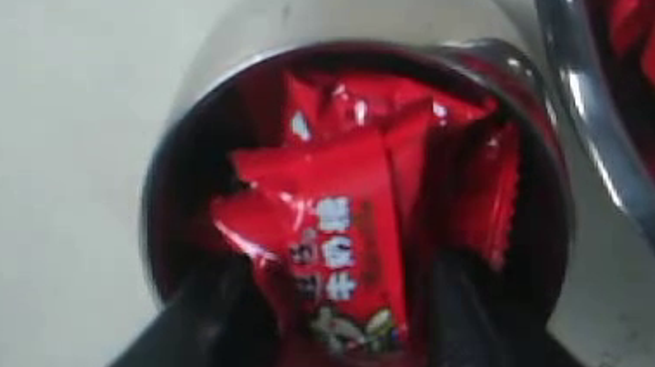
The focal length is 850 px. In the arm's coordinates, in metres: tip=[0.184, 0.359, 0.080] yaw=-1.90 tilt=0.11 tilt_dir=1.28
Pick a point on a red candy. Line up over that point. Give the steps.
Red candy: at (337, 267)
Where the gripper would land: (343, 309)
Gap right in the picture ≈ -0.001 m
Gap up in the picture ≈ 0.007 m
Picture right, in the arm's axes = (cos(yaw), sin(yaw)) = (cos(-1.90), sin(-1.90)) = (-0.323, -0.946)
Picture up, in the arm's axes = (-sin(yaw), cos(yaw)) = (0.946, -0.323)
Move = gap right × picture right + gap up × picture up = -0.001 × (-0.323, -0.946) + 0.007 × (0.946, -0.323) = (0.007, -0.001) m
Target = tip + move = (0.184, 0.359) + (0.007, -0.001) = (0.191, 0.358) m
Length of the move = √(0.007² + (-0.001)²) = 0.007 m
Lined up before moving (within 0.02 m)? 0.007 < 0.02, so yes
